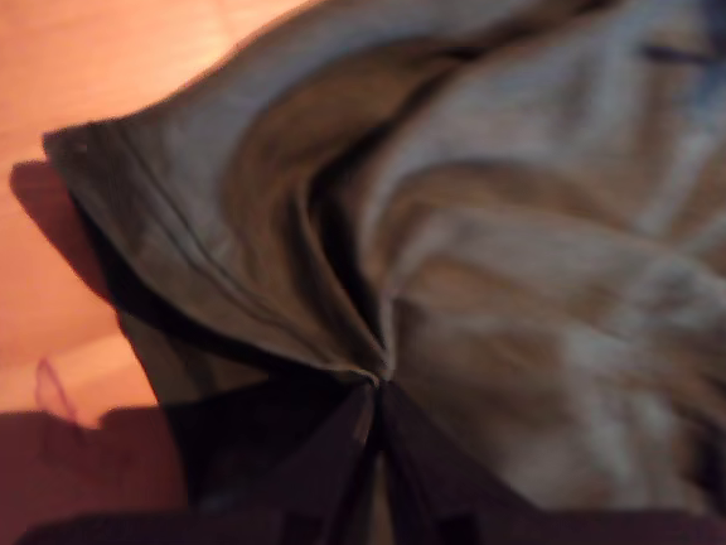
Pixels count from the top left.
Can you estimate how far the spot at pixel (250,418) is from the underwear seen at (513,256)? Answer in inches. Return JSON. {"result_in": 3.5}
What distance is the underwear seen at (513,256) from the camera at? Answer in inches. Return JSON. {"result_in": 6.8}
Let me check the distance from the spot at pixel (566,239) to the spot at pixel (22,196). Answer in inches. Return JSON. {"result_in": 6.0}
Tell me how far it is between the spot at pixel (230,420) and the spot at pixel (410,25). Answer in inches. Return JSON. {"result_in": 4.8}
